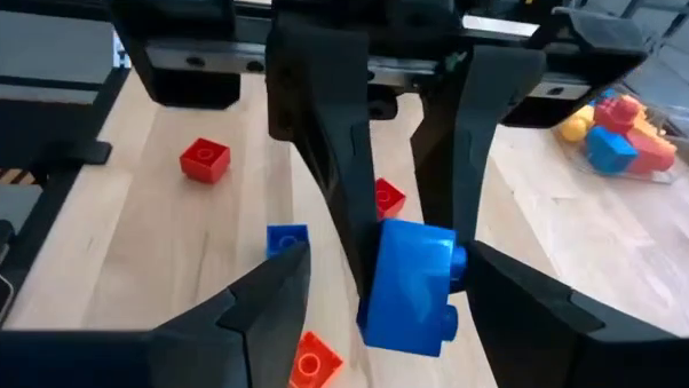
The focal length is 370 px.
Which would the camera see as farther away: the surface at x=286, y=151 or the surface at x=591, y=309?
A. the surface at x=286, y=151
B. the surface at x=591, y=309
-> A. the surface at x=286, y=151
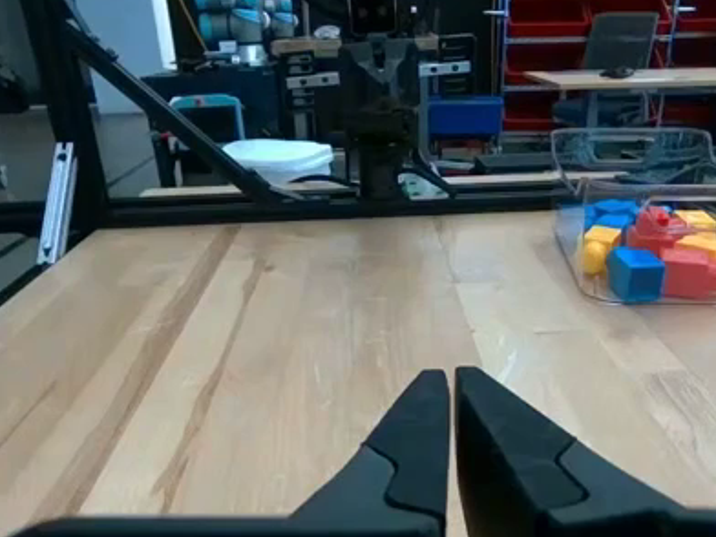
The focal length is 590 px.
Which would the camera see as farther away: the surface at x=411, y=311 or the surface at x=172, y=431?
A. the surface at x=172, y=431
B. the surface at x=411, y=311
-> B. the surface at x=411, y=311
